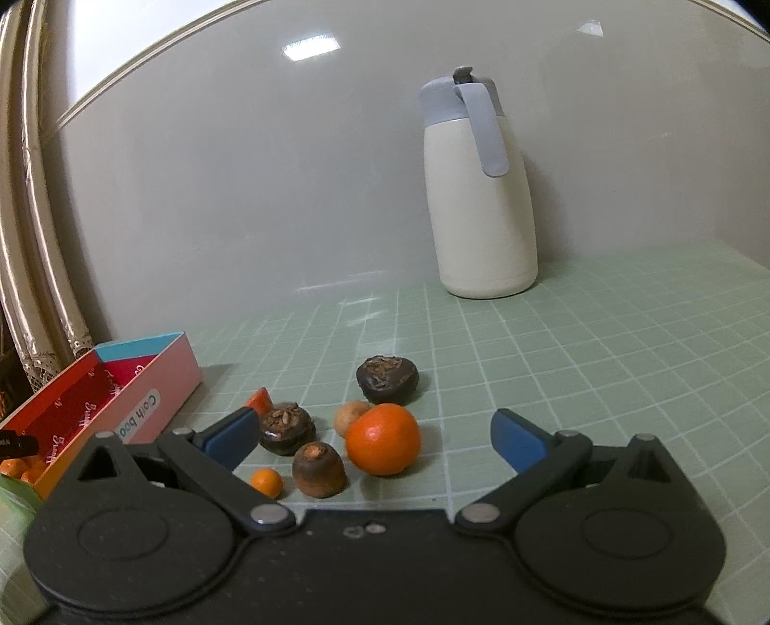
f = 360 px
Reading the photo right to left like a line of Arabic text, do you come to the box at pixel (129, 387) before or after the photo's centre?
after
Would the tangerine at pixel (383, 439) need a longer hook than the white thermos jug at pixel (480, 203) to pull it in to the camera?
no
